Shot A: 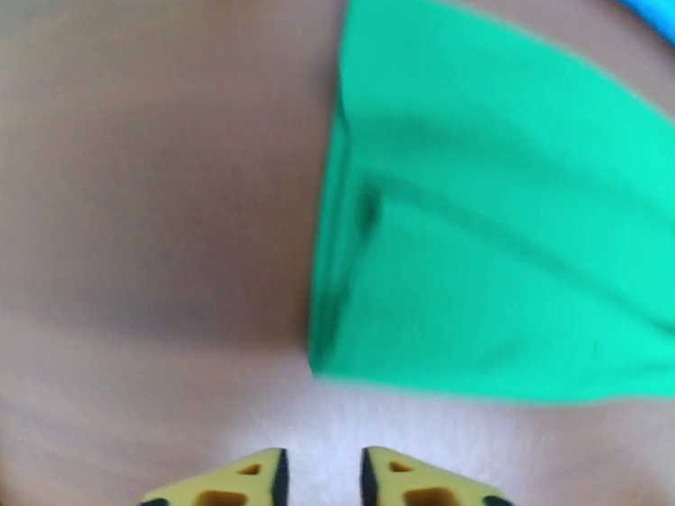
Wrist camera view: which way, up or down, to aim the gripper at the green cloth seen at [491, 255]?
Up.
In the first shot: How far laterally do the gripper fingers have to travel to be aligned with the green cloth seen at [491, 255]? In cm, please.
Right: 7.4 cm.
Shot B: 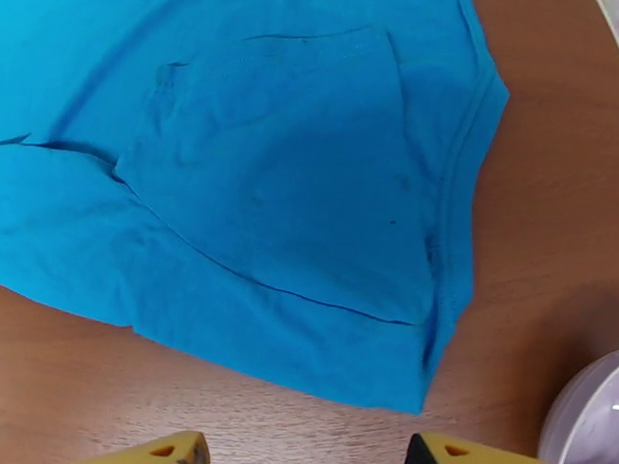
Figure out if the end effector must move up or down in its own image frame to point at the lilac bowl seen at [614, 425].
Down.
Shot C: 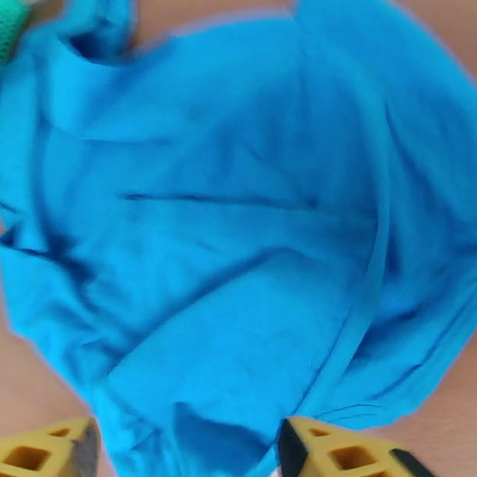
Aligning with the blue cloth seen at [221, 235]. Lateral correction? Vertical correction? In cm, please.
Right: 1.2 cm; up: 1.0 cm.
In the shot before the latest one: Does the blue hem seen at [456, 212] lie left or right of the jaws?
Right.
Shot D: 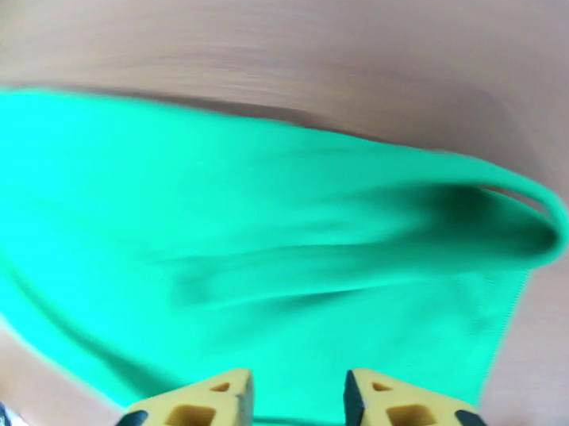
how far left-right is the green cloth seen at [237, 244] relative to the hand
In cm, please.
Left: 3.8 cm.
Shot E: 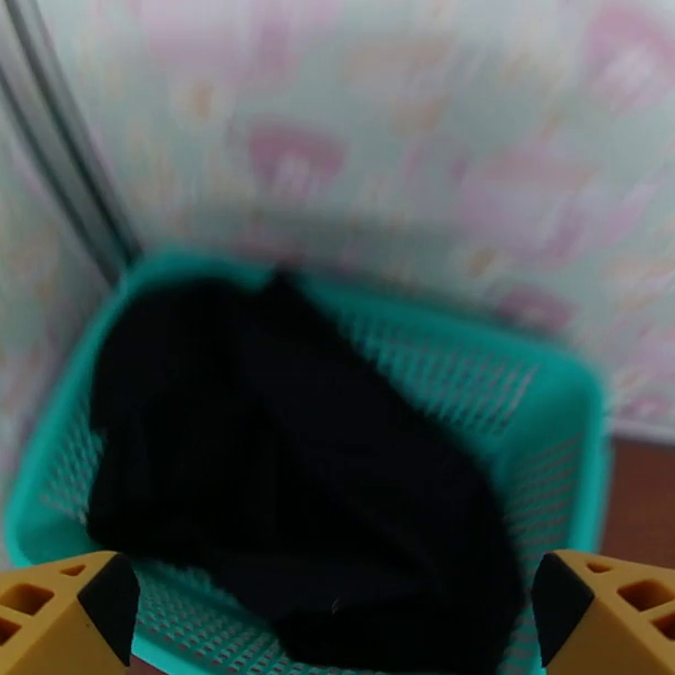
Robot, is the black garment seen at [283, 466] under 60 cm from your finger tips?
Yep.
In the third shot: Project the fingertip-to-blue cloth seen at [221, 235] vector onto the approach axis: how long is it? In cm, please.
12.1 cm.
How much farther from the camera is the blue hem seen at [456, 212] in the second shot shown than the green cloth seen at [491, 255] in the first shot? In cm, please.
4.8 cm.
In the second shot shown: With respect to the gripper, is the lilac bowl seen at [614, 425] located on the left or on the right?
Right.
